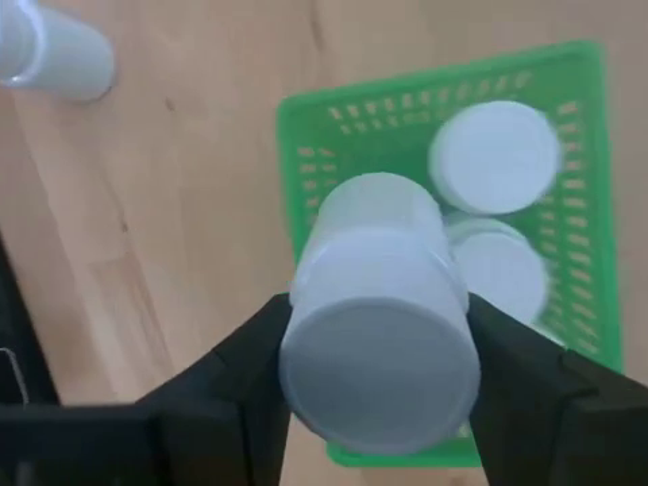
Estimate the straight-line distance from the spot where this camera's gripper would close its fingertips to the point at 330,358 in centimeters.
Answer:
3.5

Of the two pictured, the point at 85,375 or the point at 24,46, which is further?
the point at 85,375

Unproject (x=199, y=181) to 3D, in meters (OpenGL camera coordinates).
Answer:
(-0.066, 0.032, -0.229)

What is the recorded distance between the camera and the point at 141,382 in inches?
10.14

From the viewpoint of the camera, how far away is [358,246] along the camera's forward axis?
8.9 centimetres

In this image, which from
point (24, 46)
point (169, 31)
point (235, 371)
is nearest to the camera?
point (235, 371)

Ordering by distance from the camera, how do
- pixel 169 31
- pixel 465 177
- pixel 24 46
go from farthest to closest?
1. pixel 169 31
2. pixel 24 46
3. pixel 465 177

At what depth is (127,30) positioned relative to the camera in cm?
22.3

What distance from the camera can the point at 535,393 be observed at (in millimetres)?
63

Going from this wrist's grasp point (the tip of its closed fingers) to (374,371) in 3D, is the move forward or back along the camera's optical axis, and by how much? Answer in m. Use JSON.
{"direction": "back", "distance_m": 0.034}

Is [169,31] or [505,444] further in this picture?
[169,31]

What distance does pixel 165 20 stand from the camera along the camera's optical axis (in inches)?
8.62

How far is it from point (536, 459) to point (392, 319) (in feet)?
0.094

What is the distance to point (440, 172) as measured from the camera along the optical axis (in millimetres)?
146

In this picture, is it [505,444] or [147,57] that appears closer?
[505,444]

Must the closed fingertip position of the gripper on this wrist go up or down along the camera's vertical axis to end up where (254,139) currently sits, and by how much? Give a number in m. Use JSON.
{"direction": "up", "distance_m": 0.070}

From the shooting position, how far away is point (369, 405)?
77 millimetres

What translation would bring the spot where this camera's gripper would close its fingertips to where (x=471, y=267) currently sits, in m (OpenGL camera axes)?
(0.039, 0.010, -0.032)

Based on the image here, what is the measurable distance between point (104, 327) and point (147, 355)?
1.24 inches

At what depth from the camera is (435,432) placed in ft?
0.252

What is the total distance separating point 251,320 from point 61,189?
0.710ft

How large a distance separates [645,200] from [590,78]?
0.091 metres

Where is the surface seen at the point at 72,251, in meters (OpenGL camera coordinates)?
(-0.147, -0.005, -0.252)

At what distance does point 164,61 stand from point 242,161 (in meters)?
0.066

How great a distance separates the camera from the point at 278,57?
0.696ft

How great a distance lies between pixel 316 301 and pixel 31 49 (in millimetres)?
179

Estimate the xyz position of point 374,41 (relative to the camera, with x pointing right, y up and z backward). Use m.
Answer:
(0.024, 0.094, -0.203)
